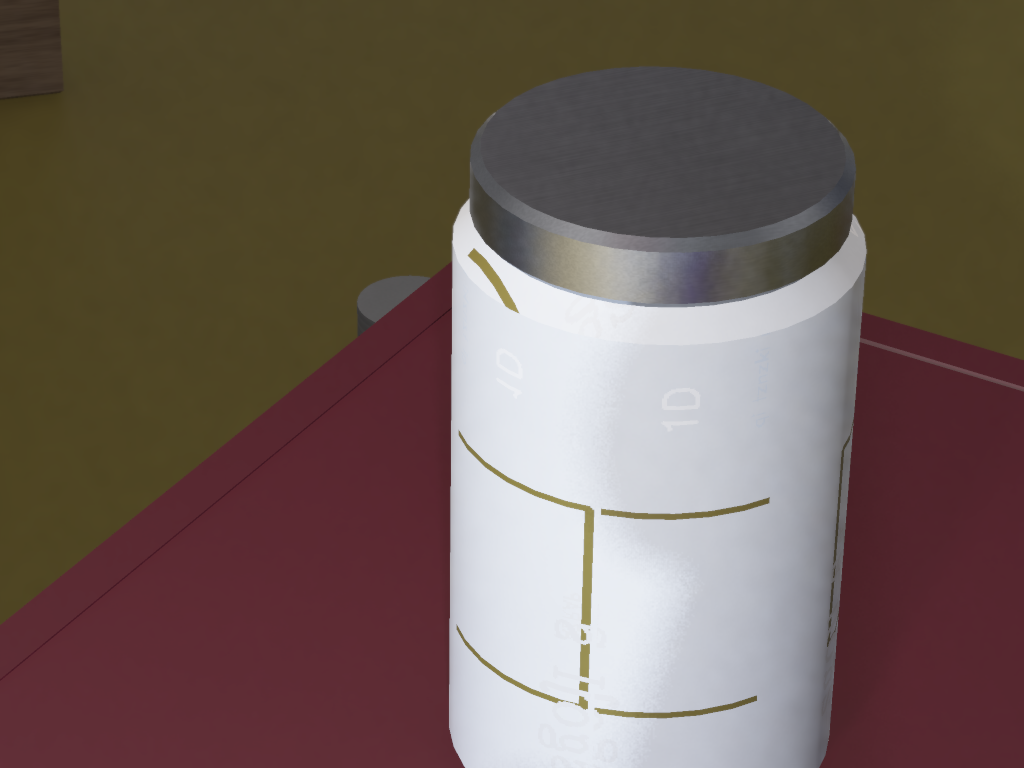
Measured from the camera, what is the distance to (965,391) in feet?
2.928

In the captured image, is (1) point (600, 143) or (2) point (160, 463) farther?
(2) point (160, 463)

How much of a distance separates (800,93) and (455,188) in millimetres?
396

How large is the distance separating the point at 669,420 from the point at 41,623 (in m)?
0.189

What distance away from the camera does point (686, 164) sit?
687 millimetres

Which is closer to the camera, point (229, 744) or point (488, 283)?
point (488, 283)

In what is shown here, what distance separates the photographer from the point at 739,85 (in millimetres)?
716

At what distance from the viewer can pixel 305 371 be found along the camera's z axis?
3.075 meters

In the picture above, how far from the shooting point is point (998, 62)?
3602 mm

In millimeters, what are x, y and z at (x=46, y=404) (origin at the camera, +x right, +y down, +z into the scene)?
(-393, 17, 3023)

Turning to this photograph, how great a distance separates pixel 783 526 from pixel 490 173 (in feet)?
0.297

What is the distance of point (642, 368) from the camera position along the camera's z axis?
0.671 m

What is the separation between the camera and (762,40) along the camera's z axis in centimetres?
363.7

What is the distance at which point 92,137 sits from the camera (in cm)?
343.5

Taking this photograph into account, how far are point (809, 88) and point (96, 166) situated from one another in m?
0.712

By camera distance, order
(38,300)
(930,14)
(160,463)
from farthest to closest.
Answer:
1. (930,14)
2. (38,300)
3. (160,463)

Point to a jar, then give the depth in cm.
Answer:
(651,425), 67.8 cm

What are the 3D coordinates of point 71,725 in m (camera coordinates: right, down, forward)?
(-0.095, 0.073, 0.770)
